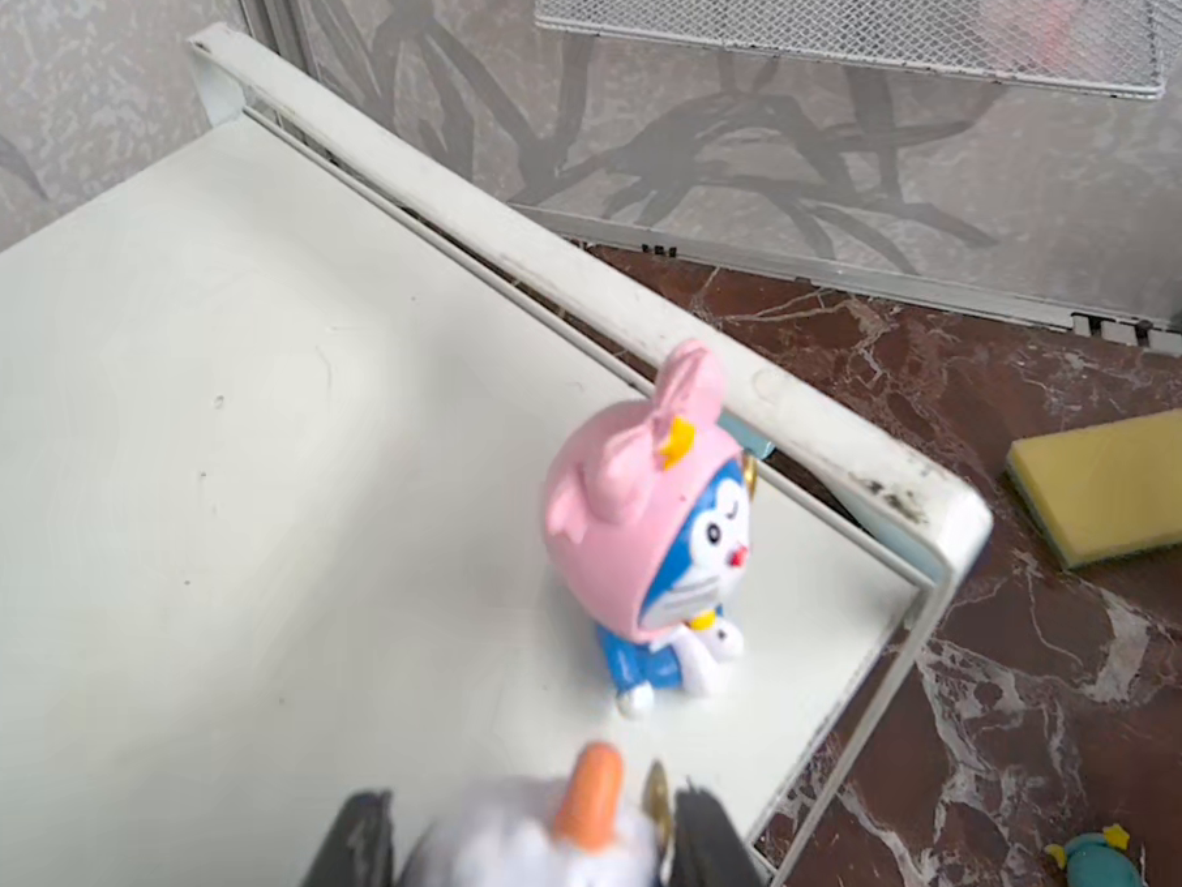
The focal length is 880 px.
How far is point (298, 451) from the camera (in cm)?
16.6
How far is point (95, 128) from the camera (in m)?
0.59
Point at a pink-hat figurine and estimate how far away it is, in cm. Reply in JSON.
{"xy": [654, 472], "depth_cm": 10.6}
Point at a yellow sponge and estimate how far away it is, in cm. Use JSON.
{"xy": [1133, 484], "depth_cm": 50.6}
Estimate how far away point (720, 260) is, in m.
0.72
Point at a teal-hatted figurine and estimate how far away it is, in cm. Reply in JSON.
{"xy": [1106, 886], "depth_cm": 38.2}
